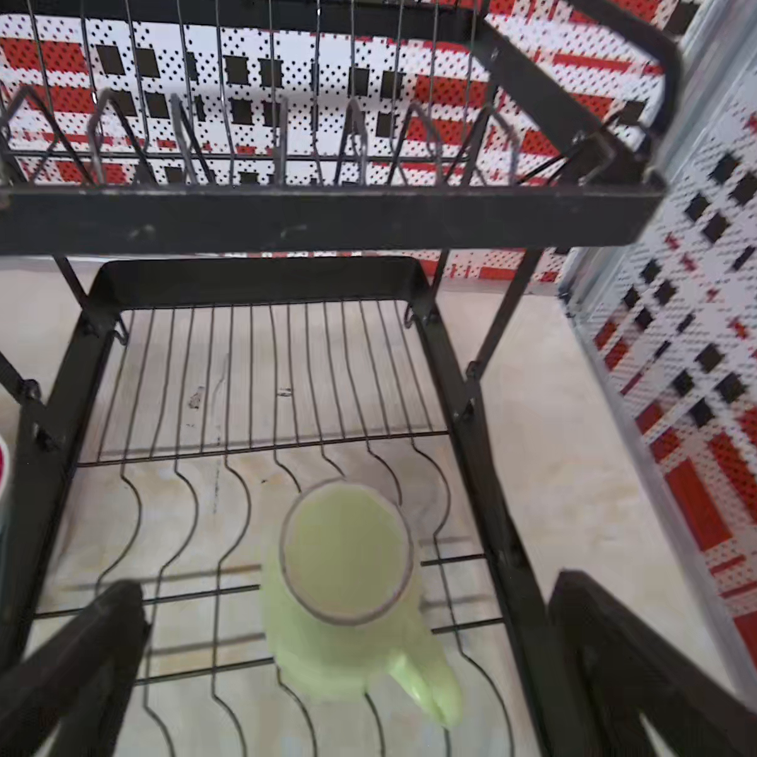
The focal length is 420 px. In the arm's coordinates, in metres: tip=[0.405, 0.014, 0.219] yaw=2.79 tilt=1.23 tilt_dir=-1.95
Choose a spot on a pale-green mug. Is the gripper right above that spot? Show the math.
Pale-green mug: at (346, 577)
Where the gripper would land: (320, 728)
Error right in the image: about 0.006 m
Error up in the image: about 0.034 m
Image right, in the arm's axes = (cos(yaw), sin(yaw)) = (cos(2.79), sin(2.79)) = (-0.939, 0.344)
Image up, in the arm's axes = (-sin(yaw), cos(yaw)) = (-0.344, -0.939)
Move = error right * image right + error up * image up = 0.006 * (-0.939, 0.344) + 0.034 * (-0.344, -0.939) = (-0.017, -0.030) m
Goal = tip + move = (0.405, 0.014) + (-0.017, -0.030) = (0.388, -0.016) m
Length of the move = sqrt((-0.017)^2 + (-0.030)^2) = 0.034 m
Lined up (within 0.02 m)? 0.034 >= 0.02, so no
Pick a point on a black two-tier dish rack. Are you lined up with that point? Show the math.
Black two-tier dish rack: at (195, 216)
Where the gripper would land: (320, 728)
Error right in the image: about -0.046 m
Error up in the image: about 0.079 m
Image right, in the arm's axes = (cos(yaw), sin(yaw)) = (cos(2.79), sin(2.79)) = (-0.939, 0.344)
Image up, in the arm's axes = (-sin(yaw), cos(yaw)) = (-0.344, -0.939)
Move = error right * image right + error up * image up = -0.046 * (-0.939, 0.344) + 0.079 * (-0.344, -0.939) = (0.016, -0.090) m
Goal = tip + move = (0.405, 0.014) + (0.016, -0.090) = (0.421, -0.076) m
Length of the move = sqrt(0.016^2 + (-0.090)^2) = 0.091 m
Lined up (within 0.02 m)? 0.091 >= 0.02, so no
